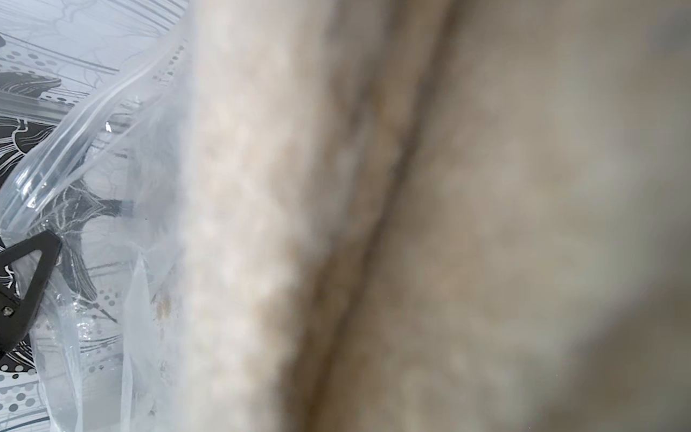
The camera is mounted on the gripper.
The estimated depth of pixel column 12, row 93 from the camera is 0.600 m.
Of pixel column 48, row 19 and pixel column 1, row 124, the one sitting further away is pixel column 1, row 124.
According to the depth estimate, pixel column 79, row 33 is 0.484 m from the camera.
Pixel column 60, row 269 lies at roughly 0.267 m from the camera.
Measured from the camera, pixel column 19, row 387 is 0.589 m away.
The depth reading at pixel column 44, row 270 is 0.253 m.
